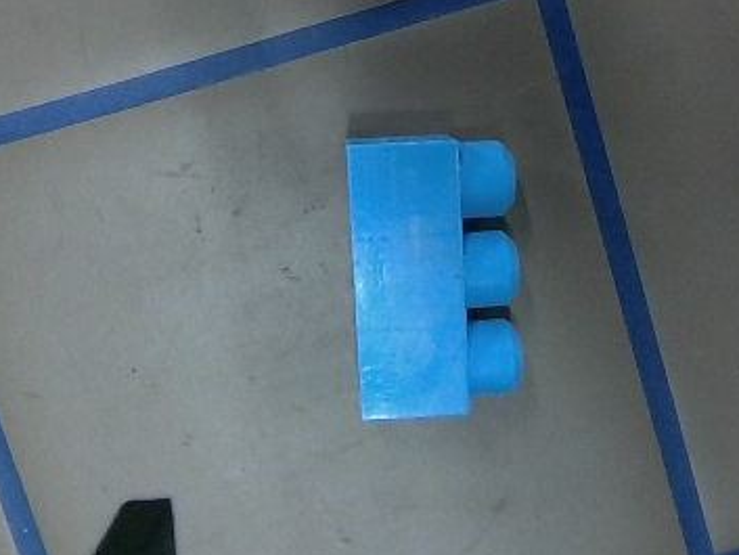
> To get my fingers lined up with the blue block, which way and how far do I move sideways? Answer in a sentence.
Laterally, the blue block lies away from the gripper tips by 0.5 centimetres to the left.
> In the wrist cam, what up/down offset separates the end effector's pointing axis from the blue block? Answer in a sentence.
The gripper's vertical error to the blue block, expressed in its own frame, is 0.3 centimetres up.
> How far does the TCP still need to travel forward to reach the level of the blue block? Answer in a sentence.
The forward distance from the fingertips along the approach axis to the blue block is 16.8 centimetres.
